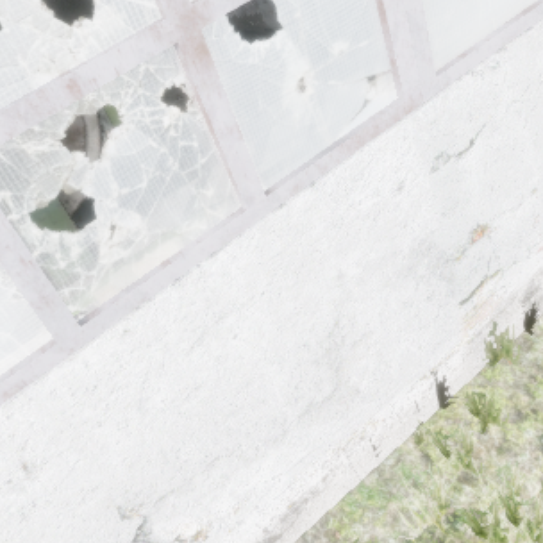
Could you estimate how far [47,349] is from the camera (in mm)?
2937

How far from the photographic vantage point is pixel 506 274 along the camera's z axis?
204 inches

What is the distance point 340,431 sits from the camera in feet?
15.3

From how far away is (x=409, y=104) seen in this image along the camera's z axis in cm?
378

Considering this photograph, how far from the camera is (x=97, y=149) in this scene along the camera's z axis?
925 cm

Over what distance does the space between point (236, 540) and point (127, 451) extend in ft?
4.62

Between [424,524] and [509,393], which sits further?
[509,393]

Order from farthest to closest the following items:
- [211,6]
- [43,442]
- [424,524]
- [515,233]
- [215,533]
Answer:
[515,233]
[424,524]
[215,533]
[43,442]
[211,6]

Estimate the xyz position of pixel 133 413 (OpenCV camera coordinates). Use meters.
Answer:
(-0.83, 0.81, 3.40)

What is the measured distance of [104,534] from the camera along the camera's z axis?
3.65m

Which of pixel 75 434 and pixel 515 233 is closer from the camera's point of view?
pixel 75 434

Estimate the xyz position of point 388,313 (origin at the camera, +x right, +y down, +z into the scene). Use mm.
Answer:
(815, 272, 4445)

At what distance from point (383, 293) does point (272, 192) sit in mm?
1349

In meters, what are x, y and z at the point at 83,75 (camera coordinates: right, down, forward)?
(-0.87, -0.91, 2.45)

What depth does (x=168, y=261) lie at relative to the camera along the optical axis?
126 inches

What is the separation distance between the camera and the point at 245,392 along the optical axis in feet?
12.7

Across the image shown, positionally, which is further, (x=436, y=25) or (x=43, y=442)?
(x=436, y=25)

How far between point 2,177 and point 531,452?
7712 millimetres

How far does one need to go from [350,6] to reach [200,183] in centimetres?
503

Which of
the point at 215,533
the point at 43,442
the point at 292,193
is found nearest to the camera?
the point at 43,442

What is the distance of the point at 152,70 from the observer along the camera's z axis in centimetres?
1484

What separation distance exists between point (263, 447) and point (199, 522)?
0.66 meters

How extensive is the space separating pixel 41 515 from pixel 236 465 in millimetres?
1333
